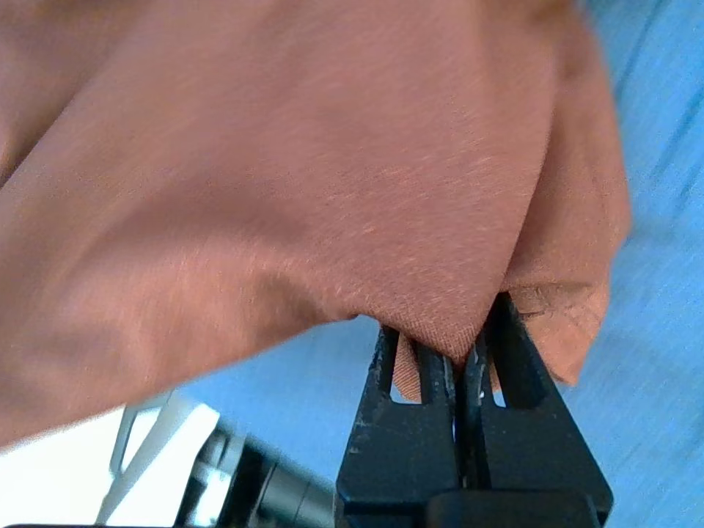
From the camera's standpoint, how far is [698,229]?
0.584 ft

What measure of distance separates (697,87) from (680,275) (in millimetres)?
75

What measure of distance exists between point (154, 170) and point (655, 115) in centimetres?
20.1

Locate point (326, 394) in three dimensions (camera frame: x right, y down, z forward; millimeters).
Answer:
(-11, 61, 222)

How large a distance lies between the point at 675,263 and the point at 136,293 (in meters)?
0.214

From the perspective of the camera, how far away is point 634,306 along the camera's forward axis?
0.188 m

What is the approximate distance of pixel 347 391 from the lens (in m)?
0.218

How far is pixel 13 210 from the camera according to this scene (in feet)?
0.674

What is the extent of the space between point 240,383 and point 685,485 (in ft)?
0.678

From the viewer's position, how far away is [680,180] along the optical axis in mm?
178

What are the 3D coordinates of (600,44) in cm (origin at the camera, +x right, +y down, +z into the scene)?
(9.9, -8.7, 17.7)

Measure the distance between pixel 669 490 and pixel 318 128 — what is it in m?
0.216

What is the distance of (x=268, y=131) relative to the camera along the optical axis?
0.181 m

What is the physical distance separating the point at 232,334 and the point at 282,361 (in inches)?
1.88

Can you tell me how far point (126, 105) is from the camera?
20.2 cm

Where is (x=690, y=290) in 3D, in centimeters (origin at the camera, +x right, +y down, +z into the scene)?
(14.1, 1.1, 18.1)

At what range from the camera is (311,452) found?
0.760 ft

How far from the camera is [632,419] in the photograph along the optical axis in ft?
0.637
